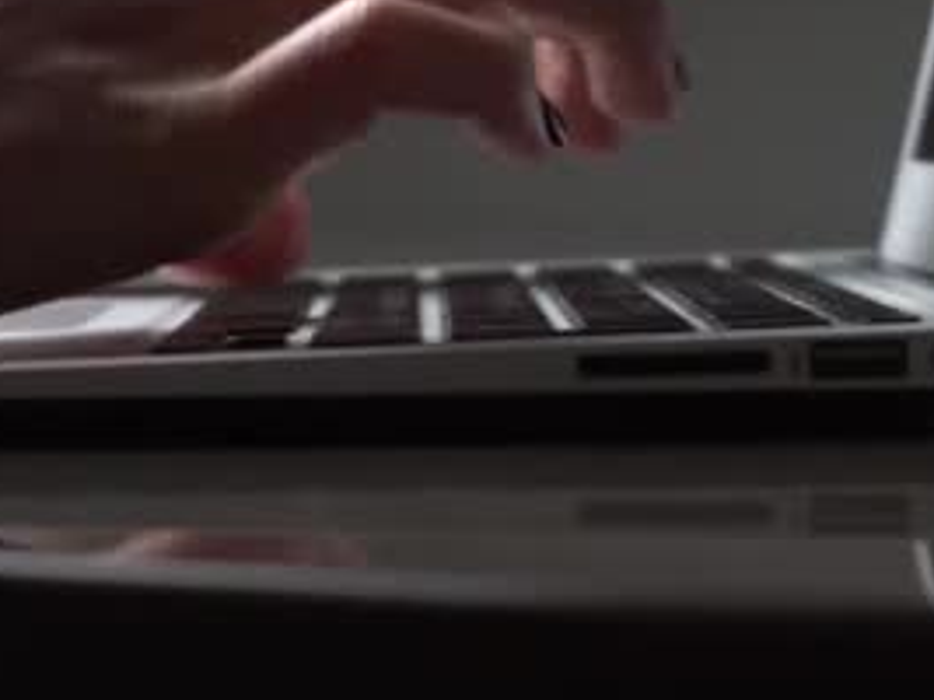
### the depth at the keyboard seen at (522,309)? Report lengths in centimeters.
approximately 55.0 centimeters

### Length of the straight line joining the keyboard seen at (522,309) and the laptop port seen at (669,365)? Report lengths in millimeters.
approximately 87 millimeters

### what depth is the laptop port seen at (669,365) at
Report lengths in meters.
approximately 0.466 meters

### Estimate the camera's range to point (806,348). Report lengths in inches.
approximately 18.4 inches

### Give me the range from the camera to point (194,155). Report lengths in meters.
approximately 0.500 meters

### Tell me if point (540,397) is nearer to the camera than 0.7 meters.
yes

